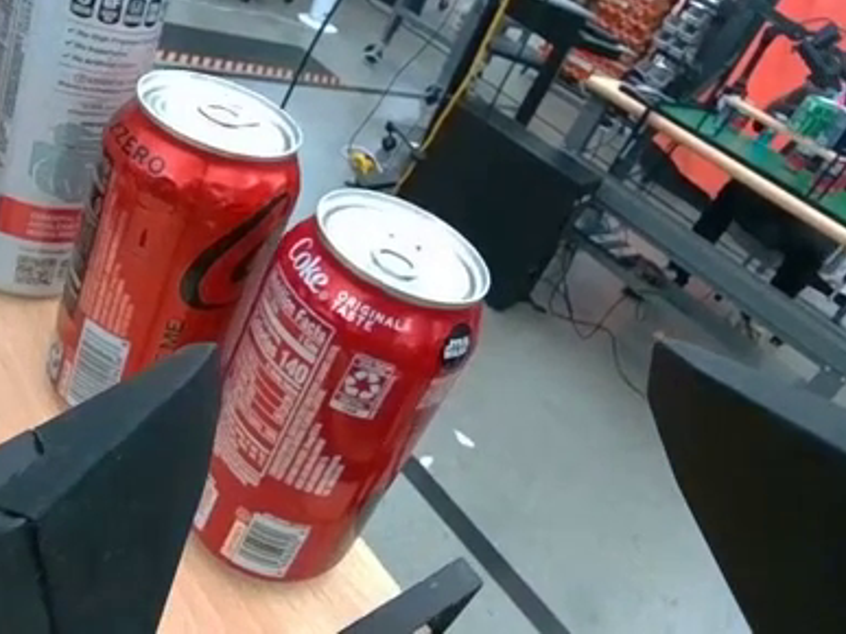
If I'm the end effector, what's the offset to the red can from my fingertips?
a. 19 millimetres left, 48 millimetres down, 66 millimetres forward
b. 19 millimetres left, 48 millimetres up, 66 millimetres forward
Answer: a.
